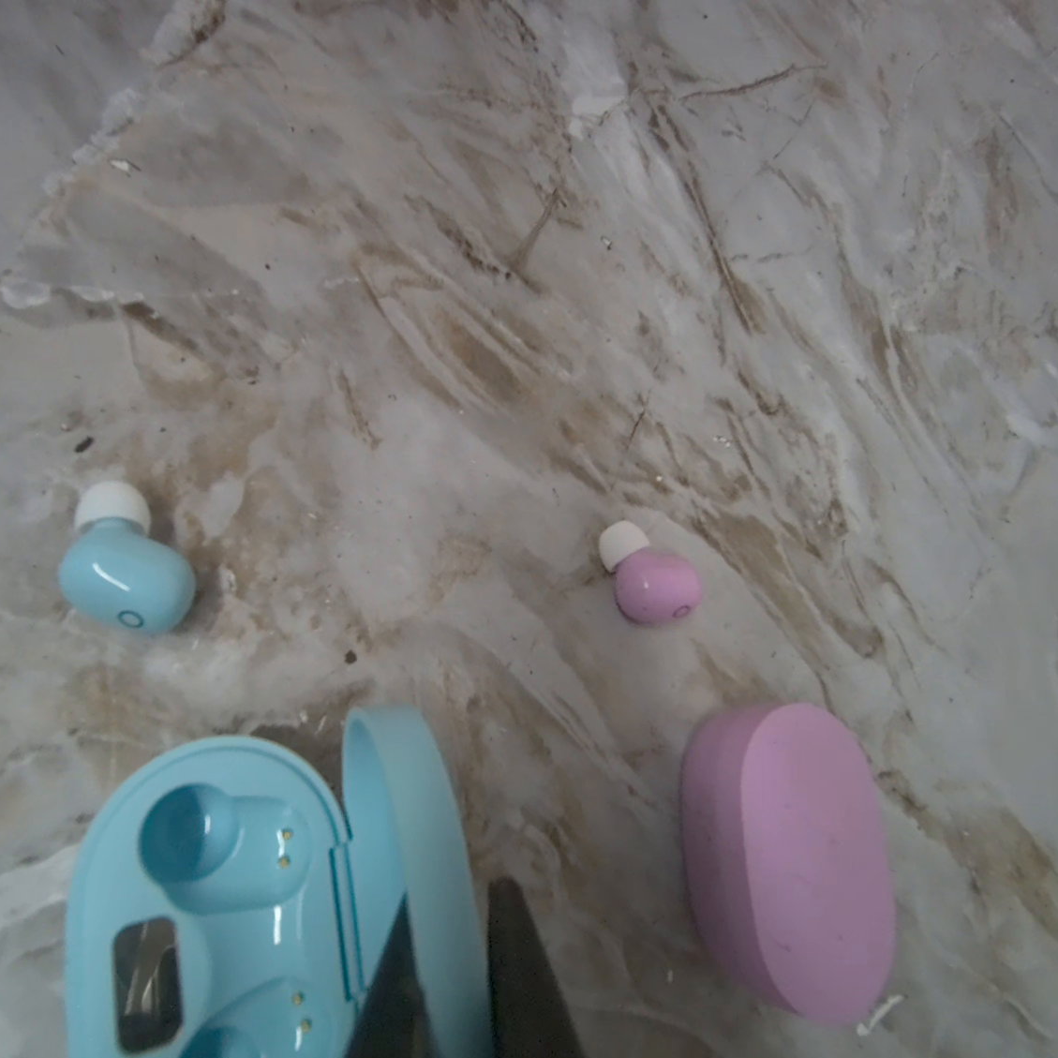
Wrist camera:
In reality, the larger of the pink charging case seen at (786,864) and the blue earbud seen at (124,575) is the pink charging case.
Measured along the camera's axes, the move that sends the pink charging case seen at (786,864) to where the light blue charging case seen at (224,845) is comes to 10.3 centimeters left, 1.8 centimeters up and 3.2 centimeters back.
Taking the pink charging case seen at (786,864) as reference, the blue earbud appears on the left side in the photo.
